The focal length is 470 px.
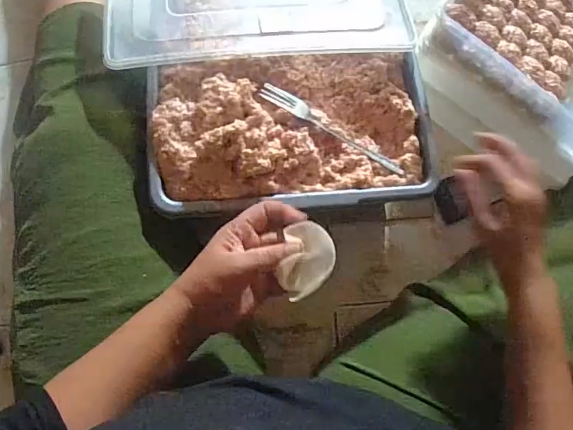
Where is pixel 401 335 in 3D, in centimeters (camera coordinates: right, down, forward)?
(12.2, 12.6, 47.8)

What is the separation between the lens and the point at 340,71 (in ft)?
1.784

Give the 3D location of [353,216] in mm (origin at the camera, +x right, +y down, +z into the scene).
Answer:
(85, 1, 599)

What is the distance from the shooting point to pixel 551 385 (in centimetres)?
33.8

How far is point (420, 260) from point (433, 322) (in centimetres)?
12.8

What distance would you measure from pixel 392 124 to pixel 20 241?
41.9 centimetres

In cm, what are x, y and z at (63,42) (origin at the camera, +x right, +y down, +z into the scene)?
(-28.4, -22.9, 53.0)

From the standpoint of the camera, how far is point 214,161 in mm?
454

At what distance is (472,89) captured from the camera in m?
0.546

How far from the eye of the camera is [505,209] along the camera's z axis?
384mm

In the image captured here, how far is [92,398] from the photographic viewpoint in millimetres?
318

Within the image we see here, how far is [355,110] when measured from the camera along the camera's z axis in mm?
535

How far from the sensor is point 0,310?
521 millimetres

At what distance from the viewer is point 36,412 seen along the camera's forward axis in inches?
12.18
